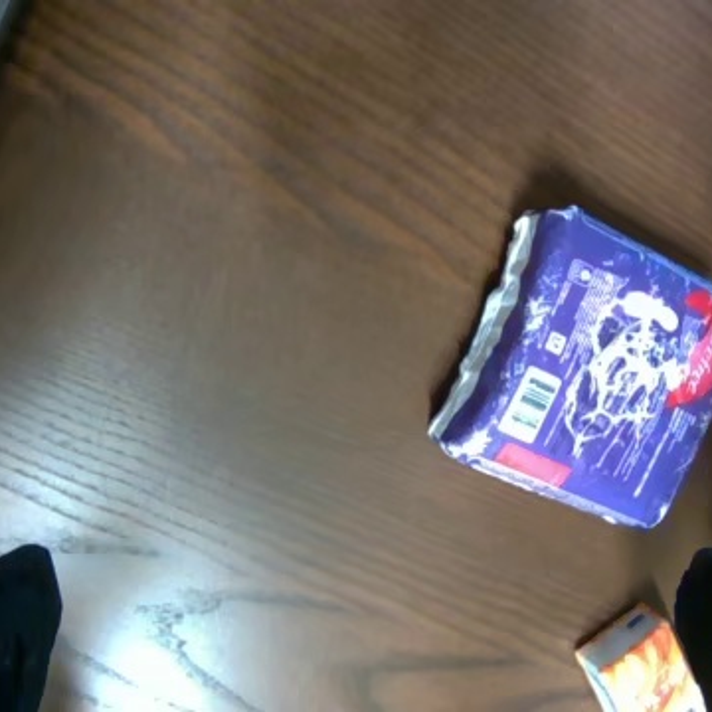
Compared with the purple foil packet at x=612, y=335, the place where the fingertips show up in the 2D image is lower.
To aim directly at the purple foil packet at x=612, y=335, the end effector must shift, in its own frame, down.
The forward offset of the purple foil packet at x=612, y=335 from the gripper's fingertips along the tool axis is 20.4 centimetres.
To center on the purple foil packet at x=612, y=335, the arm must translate right.
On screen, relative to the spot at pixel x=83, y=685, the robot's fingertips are higher.
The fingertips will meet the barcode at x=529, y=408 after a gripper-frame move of 7.6 centimetres right, 7.9 centimetres down and 18.5 centimetres forward.
